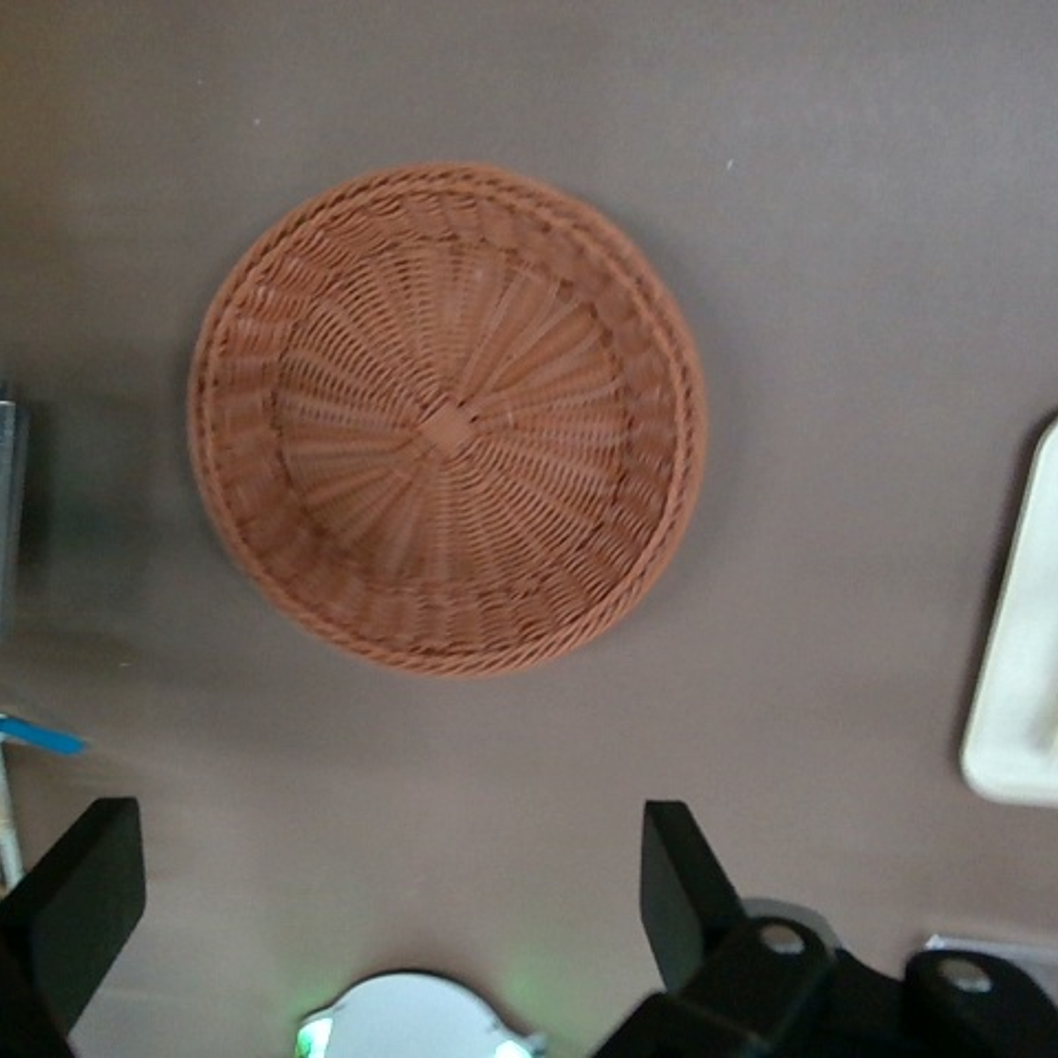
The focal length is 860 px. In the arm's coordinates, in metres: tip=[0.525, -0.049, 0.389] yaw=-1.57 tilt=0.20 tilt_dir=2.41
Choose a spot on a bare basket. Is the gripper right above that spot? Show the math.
Bare basket: pixel (446, 415)
Spot straight below the gripper: (519, 438)
Offset right in the picture ≈ -0.044 m
Offset up in the picture ≈ 0.013 m
Picture right, in the arm's axes = (cos(yaw), sin(yaw)) = (cos(-1.57), sin(-1.57)) = (0.001, -1.000)
Picture up, in the arm's axes = (-sin(yaw), cos(yaw)) = (1.000, 0.001)
Move = offset right × picture right + offset up × picture up = -0.044 × (0.001, -1.000) + 0.013 × (1.000, 0.001) = (0.013, 0.044) m
Goal = tip + move = (0.525, -0.049) + (0.013, 0.044) = (0.538, -0.005) m
Distance to move = √(0.013² + 0.044²) = 0.046 m
Lined up (within 0.02 m)? 0.046 ≥ 0.02, so no
